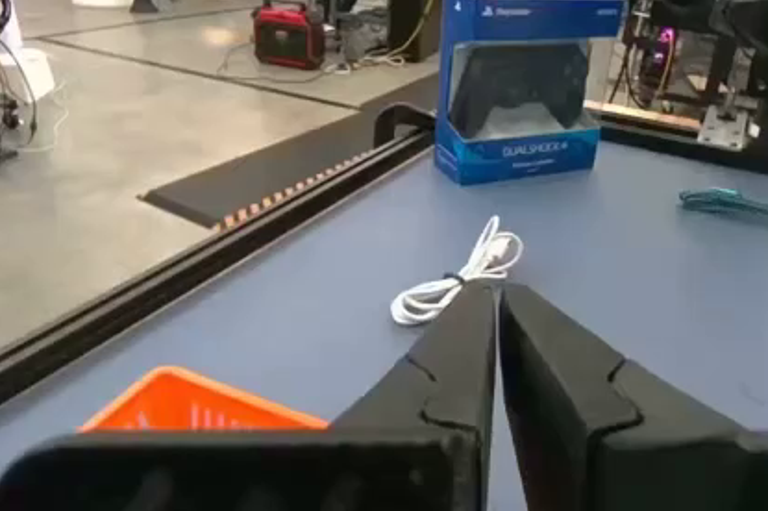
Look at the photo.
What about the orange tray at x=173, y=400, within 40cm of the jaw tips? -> yes
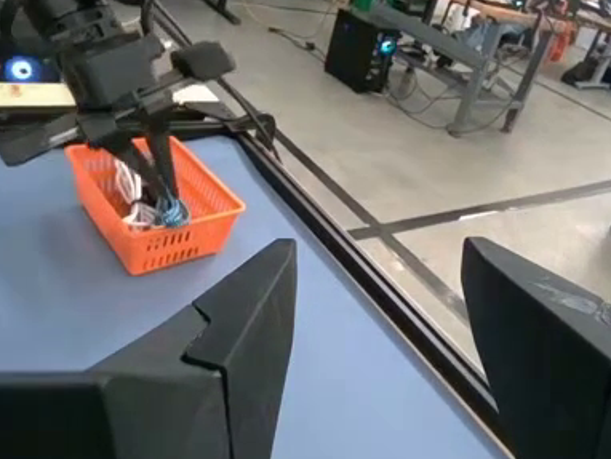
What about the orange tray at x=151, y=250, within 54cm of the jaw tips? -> yes
